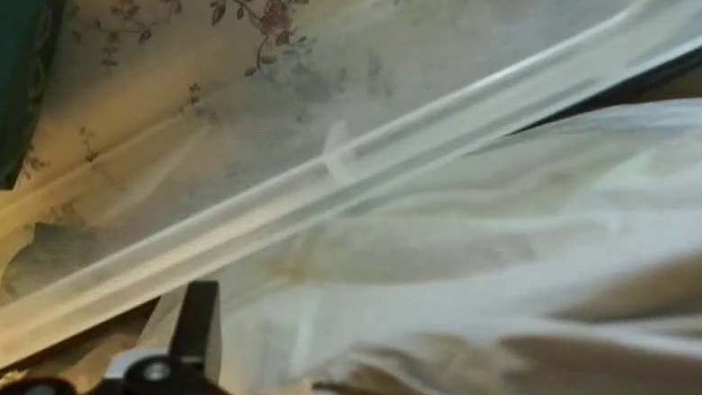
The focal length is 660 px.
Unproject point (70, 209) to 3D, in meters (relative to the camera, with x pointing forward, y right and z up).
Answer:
(0.477, -0.211, -0.009)

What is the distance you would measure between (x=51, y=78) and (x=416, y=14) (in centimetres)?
25.4

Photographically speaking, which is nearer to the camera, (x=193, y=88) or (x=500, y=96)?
(x=500, y=96)

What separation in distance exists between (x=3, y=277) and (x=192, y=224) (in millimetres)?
386

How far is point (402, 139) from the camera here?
0.181 metres

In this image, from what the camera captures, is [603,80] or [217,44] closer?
[603,80]

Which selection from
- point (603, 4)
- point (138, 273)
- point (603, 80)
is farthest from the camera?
point (603, 4)

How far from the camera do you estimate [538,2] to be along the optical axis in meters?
0.403

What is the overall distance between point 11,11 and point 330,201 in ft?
0.718

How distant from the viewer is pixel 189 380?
0.358 ft

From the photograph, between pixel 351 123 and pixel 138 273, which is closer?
pixel 138 273

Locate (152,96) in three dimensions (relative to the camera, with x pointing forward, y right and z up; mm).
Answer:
(445, -137, 70)

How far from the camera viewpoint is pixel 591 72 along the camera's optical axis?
167 millimetres

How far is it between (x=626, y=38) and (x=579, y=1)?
25.9cm

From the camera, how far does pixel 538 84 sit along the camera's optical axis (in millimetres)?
170

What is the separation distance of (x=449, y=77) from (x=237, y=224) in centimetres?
25.6

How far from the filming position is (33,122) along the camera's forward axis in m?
0.444

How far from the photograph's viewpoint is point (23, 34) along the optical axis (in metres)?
0.340

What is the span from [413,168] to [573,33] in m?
0.262

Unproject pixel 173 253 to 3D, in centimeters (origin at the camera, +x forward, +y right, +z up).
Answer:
(19.8, -5.4, -1.7)

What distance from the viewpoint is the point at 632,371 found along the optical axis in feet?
0.467

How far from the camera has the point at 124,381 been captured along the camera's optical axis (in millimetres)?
108

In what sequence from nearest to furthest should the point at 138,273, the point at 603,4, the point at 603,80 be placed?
the point at 603,80 < the point at 138,273 < the point at 603,4
